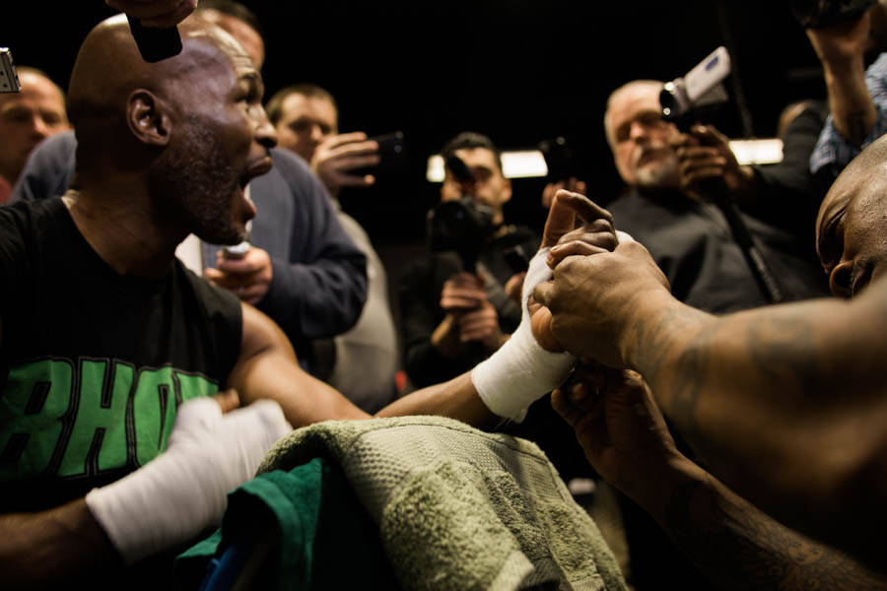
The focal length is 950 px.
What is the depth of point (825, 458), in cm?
79.0
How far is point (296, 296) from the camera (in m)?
1.637
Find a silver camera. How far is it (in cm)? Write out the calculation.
Position in the image: (697, 87)
Edge pixels: (662, 115), (729, 59)
Apparent size = sqrt((729 - 662)^2 + (115 - 59)^2) = 87 px
Physical size: about 14.2 cm
Distance = focal length * physical size / apparent size = 950 * 14.2 / 87 = 155.1 cm
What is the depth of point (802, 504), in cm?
80.2
